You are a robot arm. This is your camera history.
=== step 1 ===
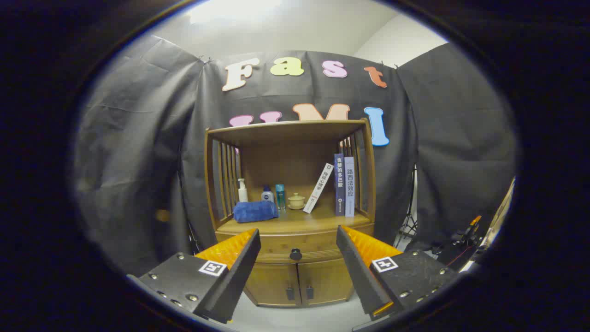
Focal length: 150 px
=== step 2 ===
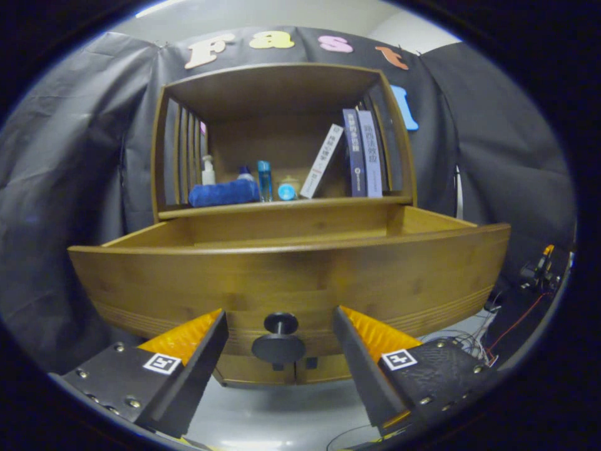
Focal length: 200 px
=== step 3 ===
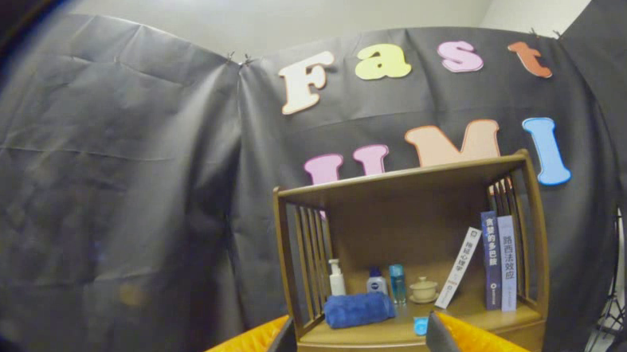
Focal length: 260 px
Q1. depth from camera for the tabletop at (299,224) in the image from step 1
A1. Around 51.2cm

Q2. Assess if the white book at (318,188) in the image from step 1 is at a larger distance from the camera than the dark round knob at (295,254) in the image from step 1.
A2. Yes

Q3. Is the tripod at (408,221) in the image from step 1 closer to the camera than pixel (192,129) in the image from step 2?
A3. No

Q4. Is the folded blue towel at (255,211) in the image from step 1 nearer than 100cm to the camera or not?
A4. Yes

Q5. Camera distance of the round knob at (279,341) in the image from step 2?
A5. Around 12.3cm

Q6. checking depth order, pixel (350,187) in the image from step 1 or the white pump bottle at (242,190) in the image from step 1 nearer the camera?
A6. Pixel (350,187) in the image from step 1

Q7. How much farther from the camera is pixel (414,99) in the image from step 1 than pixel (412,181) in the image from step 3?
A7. 35.4cm

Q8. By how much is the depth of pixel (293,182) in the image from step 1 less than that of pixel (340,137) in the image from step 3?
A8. 20.9cm

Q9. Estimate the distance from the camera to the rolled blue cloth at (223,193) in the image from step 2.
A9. Around 46.2cm

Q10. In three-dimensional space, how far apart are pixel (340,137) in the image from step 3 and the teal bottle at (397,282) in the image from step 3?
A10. Around 64.4cm

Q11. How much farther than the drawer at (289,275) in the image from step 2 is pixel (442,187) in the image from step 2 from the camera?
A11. Around 75.0cm

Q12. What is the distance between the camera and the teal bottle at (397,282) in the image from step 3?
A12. Around 67.5cm

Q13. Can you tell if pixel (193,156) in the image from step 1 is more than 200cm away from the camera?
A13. No

